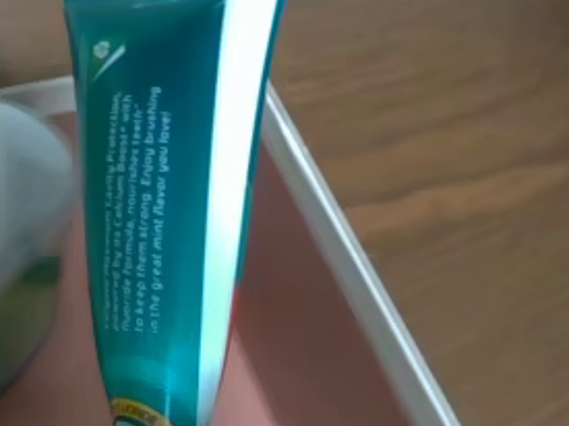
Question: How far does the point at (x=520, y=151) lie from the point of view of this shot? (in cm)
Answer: ~34.1 centimetres.

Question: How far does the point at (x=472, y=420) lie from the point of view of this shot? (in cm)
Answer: ~26.5 centimetres.

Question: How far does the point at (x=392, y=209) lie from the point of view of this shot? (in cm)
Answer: ~30.0 centimetres.

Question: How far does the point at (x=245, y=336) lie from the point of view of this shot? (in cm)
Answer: ~23.7 centimetres.

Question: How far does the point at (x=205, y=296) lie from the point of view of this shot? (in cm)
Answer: ~7.0 centimetres.

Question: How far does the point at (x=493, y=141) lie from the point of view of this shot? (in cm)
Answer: ~33.9 centimetres.

